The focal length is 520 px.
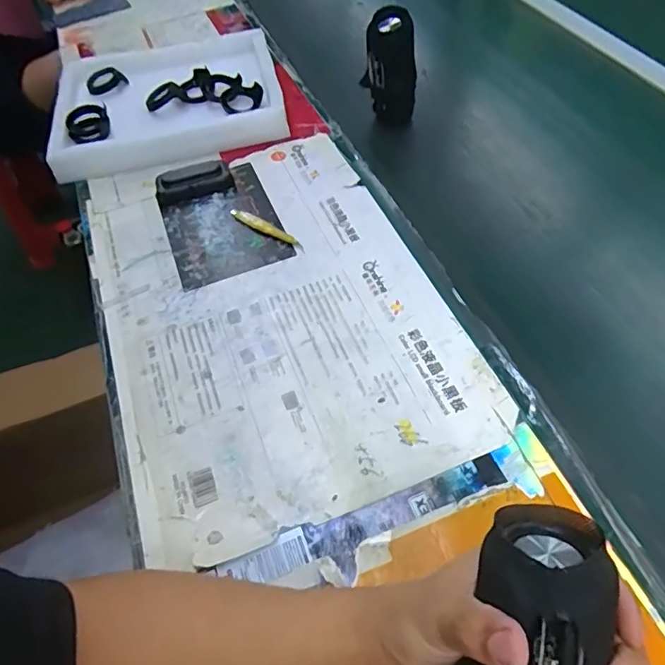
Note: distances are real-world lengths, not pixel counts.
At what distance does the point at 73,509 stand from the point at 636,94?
4.765ft

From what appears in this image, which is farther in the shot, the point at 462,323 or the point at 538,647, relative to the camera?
the point at 462,323

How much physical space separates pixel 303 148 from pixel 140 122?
0.27 meters

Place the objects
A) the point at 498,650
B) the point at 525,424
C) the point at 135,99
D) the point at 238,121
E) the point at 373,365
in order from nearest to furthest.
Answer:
1. the point at 498,650
2. the point at 525,424
3. the point at 373,365
4. the point at 238,121
5. the point at 135,99

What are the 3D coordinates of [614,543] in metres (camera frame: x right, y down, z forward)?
(0.231, 0.172, 0.429)

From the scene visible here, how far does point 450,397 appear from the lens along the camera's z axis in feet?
1.72

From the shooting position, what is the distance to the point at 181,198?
28.94 inches

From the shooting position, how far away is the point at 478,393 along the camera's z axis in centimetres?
52.3

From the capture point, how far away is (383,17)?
730mm

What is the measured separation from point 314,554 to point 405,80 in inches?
26.80

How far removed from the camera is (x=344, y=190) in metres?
0.72

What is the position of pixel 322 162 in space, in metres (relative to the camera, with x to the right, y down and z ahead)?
(-0.014, -0.248, 0.764)

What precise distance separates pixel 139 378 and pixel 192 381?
0.06 meters

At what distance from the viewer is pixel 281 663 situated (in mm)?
341

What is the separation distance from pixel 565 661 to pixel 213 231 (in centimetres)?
60.2

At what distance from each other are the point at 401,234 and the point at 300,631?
0.46 meters

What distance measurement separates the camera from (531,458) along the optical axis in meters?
0.48

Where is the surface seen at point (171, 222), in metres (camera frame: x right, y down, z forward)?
(-0.220, -0.150, 0.715)

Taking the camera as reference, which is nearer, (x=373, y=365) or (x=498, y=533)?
(x=498, y=533)

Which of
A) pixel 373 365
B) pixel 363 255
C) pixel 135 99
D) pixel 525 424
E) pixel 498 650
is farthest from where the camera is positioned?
pixel 135 99

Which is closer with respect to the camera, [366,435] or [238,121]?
[366,435]

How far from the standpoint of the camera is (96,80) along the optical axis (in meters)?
0.89

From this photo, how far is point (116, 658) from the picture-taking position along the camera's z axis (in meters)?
0.35
